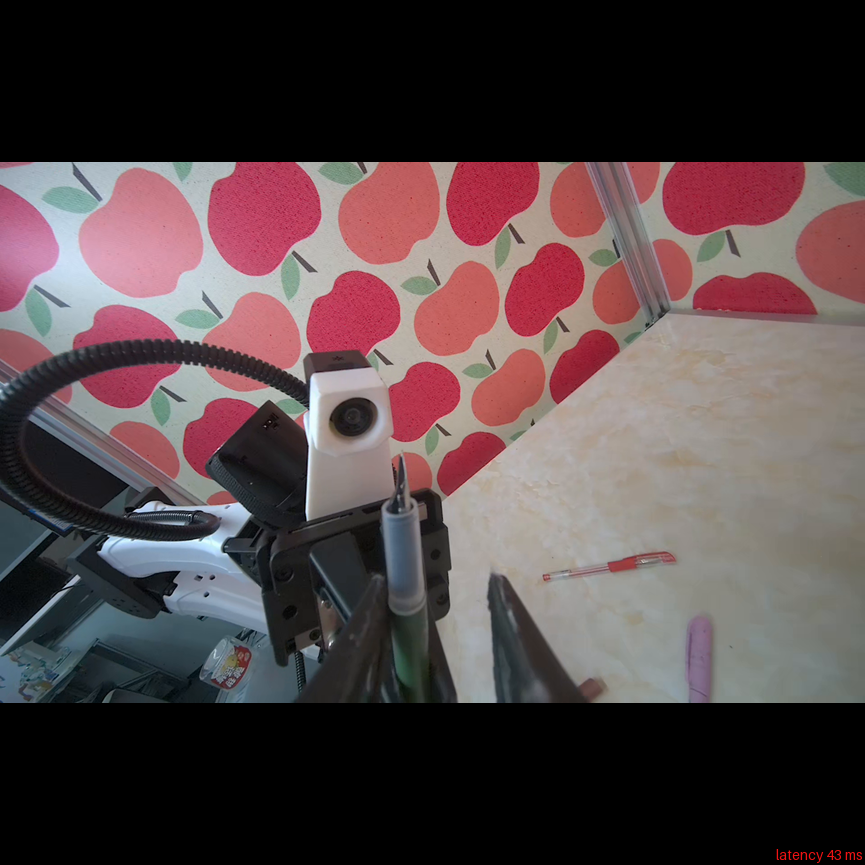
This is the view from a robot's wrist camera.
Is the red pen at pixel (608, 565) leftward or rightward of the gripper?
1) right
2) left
1
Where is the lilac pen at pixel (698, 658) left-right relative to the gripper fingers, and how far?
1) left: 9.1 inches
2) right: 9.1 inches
2
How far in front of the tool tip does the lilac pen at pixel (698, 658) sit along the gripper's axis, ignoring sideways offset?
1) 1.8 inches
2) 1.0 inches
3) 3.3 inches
3
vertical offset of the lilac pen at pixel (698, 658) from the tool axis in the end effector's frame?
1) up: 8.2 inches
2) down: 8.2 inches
2
